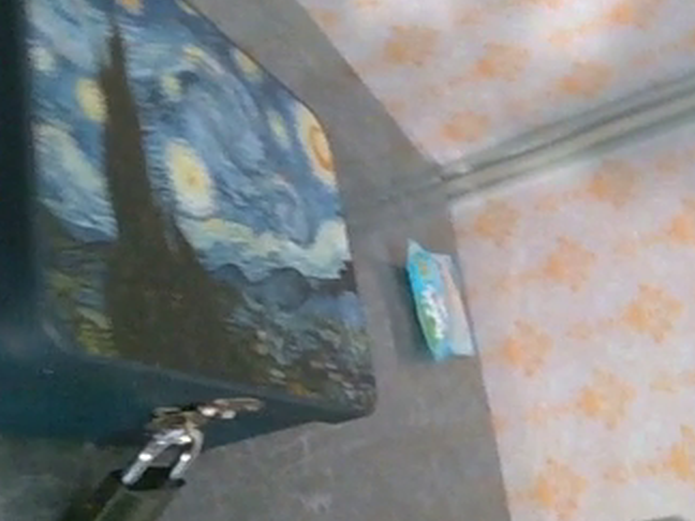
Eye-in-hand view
[INFO] camera depth of the padlock @ <123, 504>: 9.7 inches
[INFO] camera depth of the painted blue box @ <84, 176>: 7.7 inches
[INFO] camera depth of the spot at <627, 43>: 30.7 inches
